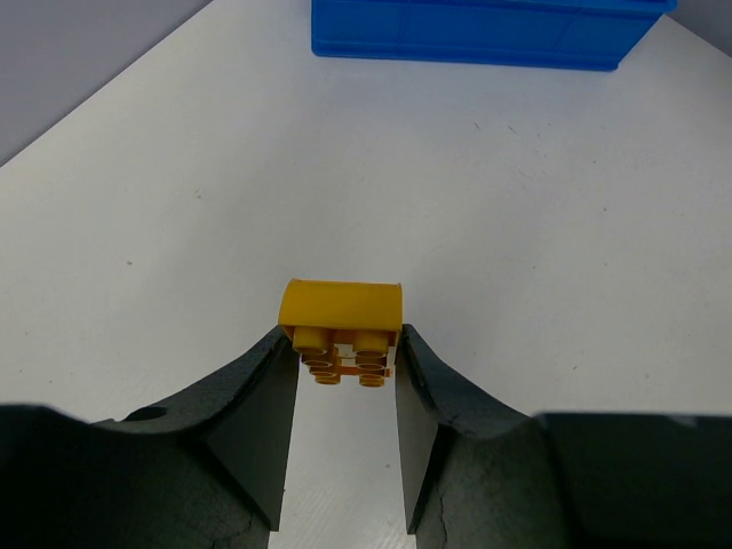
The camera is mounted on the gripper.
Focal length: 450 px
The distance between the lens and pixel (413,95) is 45.3 centimetres.
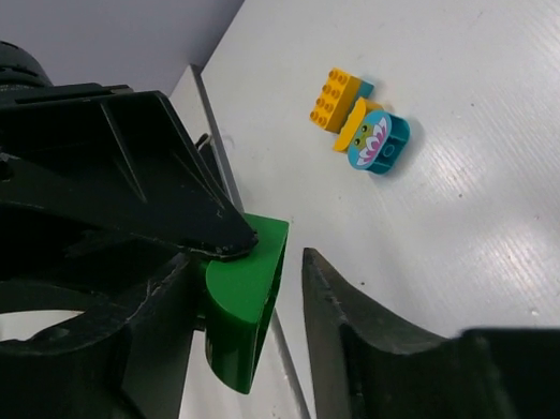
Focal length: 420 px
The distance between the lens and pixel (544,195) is 32.4 centimetres.
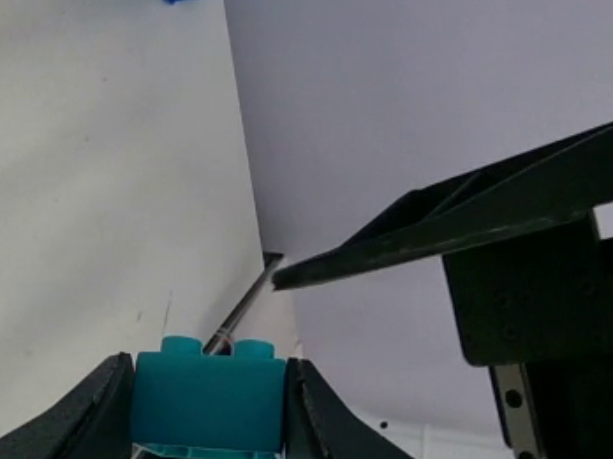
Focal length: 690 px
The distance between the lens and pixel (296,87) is 78.1 centimetres.
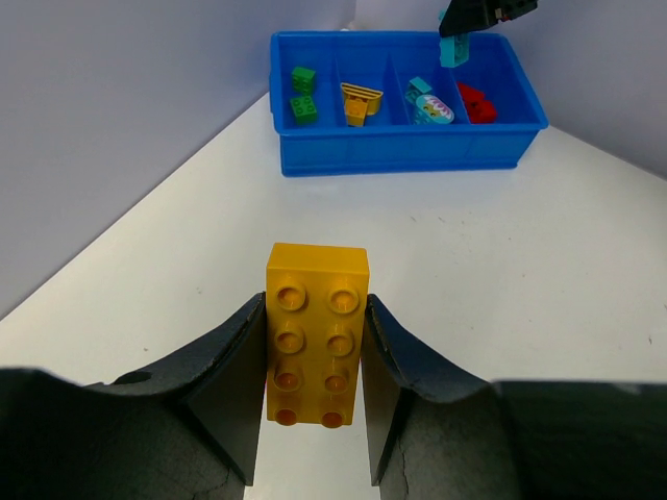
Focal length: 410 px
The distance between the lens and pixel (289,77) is 61.8 centimetres.
